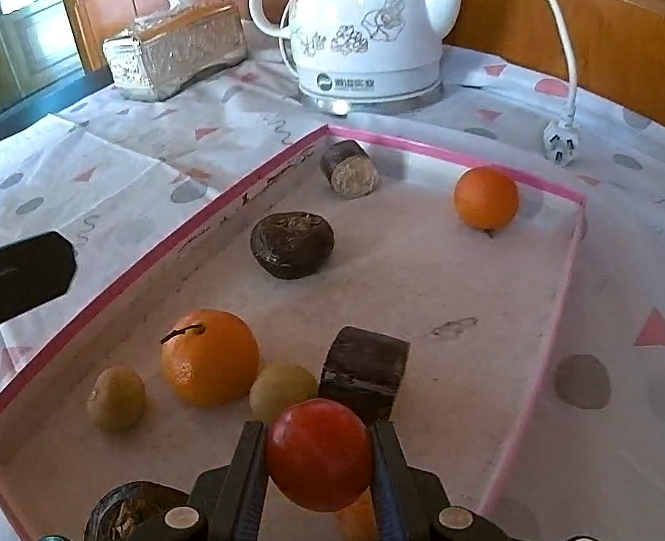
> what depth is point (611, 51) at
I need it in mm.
Roughly 340 millimeters from the viewpoint.
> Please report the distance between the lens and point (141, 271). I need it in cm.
Somewhere near 21.1 centimeters.
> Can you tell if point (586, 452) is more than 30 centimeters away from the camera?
No.
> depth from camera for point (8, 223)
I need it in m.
I'd say 0.328 meters.
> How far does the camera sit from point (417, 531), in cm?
Roughly 7.2 centimeters.
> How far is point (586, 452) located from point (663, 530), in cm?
I get 5.4 centimeters.
